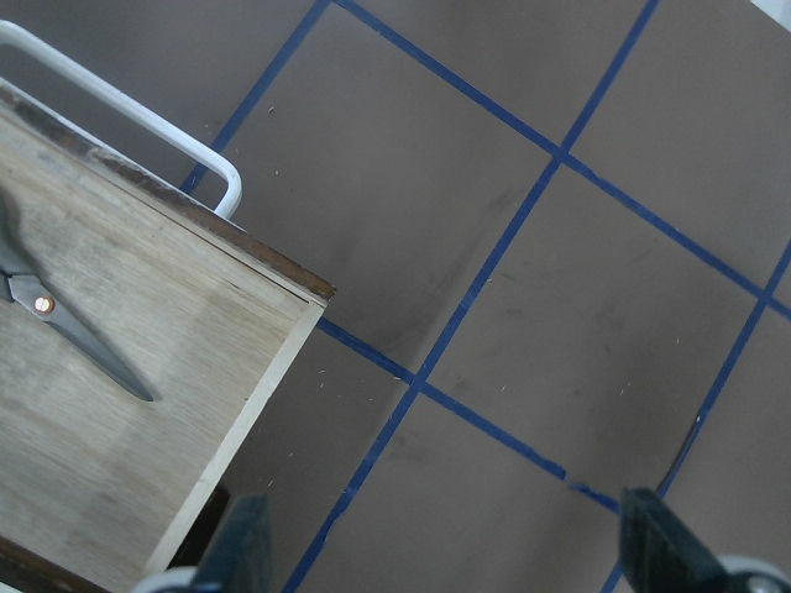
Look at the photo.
Prompt: What move in the plane normal to the approach direction makes the tool tip face the scissors seen at x=20, y=284 head-on?
(A) 22.2 centimetres left, 4.9 centimetres down (B) 22.2 centimetres left, 4.9 centimetres up (C) 22.2 centimetres right, 4.9 centimetres up (D) 22.2 centimetres right, 4.9 centimetres down
Response: (B)

Prompt: Should the TCP slide left or right to align with the handle seen at x=15, y=36?
(A) left (B) right
Response: (A)

Prompt: If I'm looking through this camera, how far away is the scissors seen at x=20, y=284?
(A) 31.6 centimetres (B) 19.7 centimetres
Response: (A)

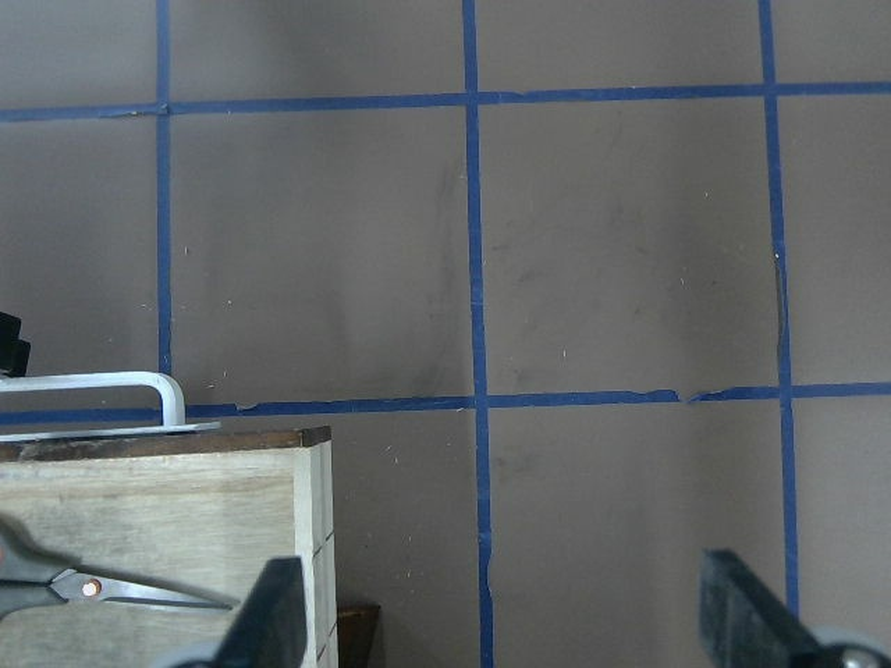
Prompt: What move in the plane normal to the approach direction makes the tool tip face the handle seen at x=119, y=379 head-on?
(A) 19.2 centimetres right, 1.5 centimetres up (B) 19.2 centimetres left, 1.5 centimetres up
Response: (B)

Prompt: Should the TCP slide left or right to align with the scissors?
(A) right (B) left
Response: (B)

Prompt: If I'm looking through this camera, how far away is the handle seen at x=119, y=379?
(A) 35.0 centimetres (B) 71.8 centimetres
Response: (A)

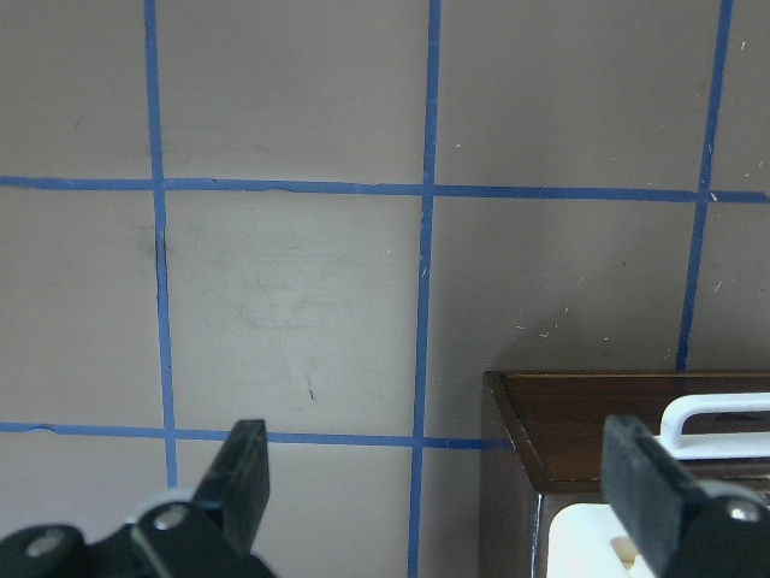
Prompt: What move in the plane normal to the approach direction makes the tool tip face the handle head-on?
(A) 18.1 centimetres right, 10.1 centimetres up (B) 18.1 centimetres right, 10.1 centimetres down (C) 18.1 centimetres left, 10.1 centimetres up (D) 18.1 centimetres left, 10.1 centimetres down
Response: (B)

Prompt: If I'm looking through this camera, how far away is the handle?
(A) 35.6 centimetres (B) 74.6 centimetres (C) 17.0 centimetres (D) 8.1 centimetres
Response: (A)

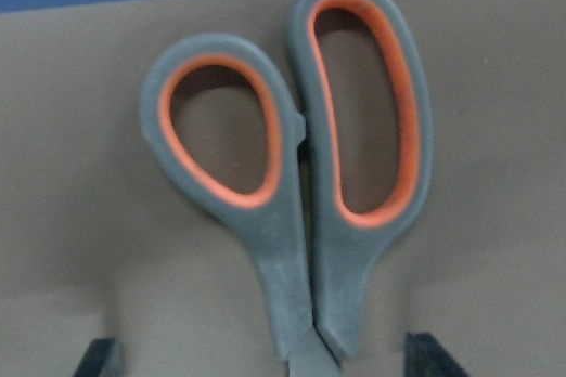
Prompt: What move in the plane normal to the approach direction makes the tool tip face the scissors head-on?
(A) 1.5 centimetres right, 2.4 centimetres down (B) 1.5 centimetres right, 2.4 centimetres up
Response: (B)

Prompt: If I'm looking through this camera, how far away is the scissors?
(A) 7.4 centimetres (B) 30.1 centimetres (C) 60.9 centimetres (D) 14.9 centimetres
Response: (D)

